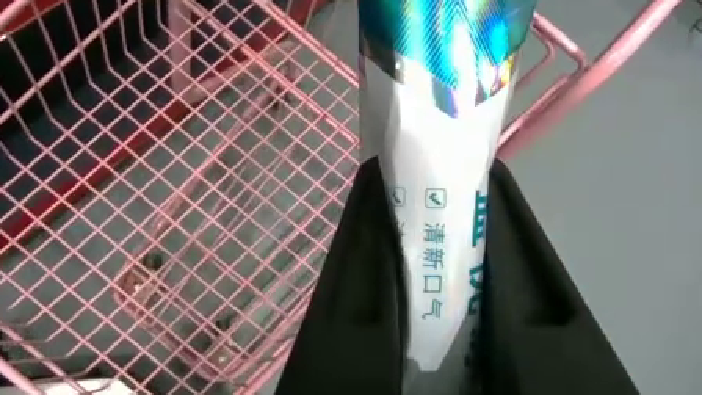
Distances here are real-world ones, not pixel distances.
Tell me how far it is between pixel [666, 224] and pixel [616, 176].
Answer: The distance is about 18.9 cm.
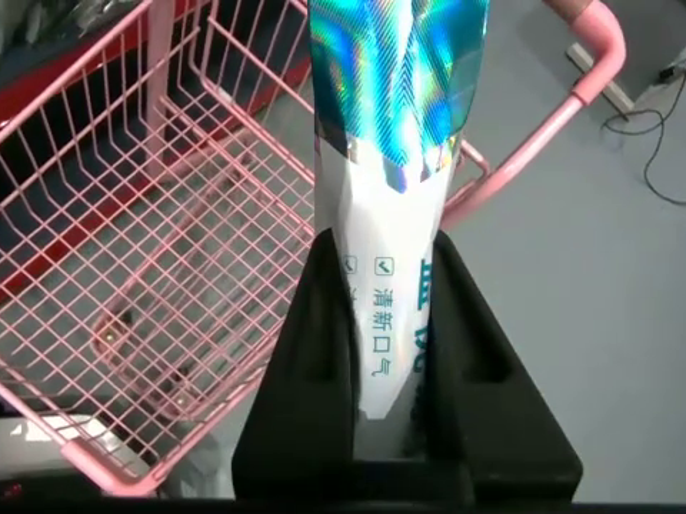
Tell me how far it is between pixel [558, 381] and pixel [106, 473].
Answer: The distance is about 127.7 cm.
